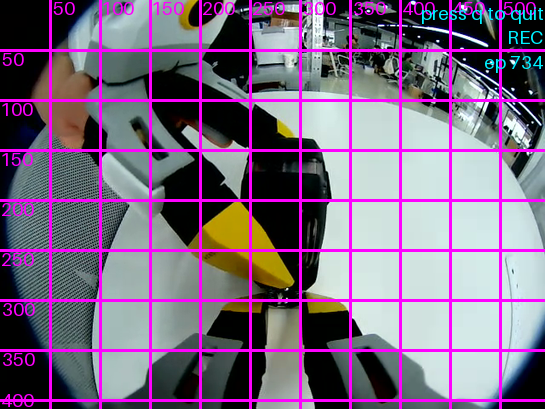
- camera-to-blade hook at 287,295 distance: 107 millimetres
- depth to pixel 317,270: 97 millimetres
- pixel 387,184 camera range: 183 millimetres
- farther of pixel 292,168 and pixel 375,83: Pixel 375,83
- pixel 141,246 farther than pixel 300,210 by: 69 millimetres
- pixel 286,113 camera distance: 293 millimetres
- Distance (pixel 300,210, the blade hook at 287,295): 61 millimetres
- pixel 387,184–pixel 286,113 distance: 213 millimetres
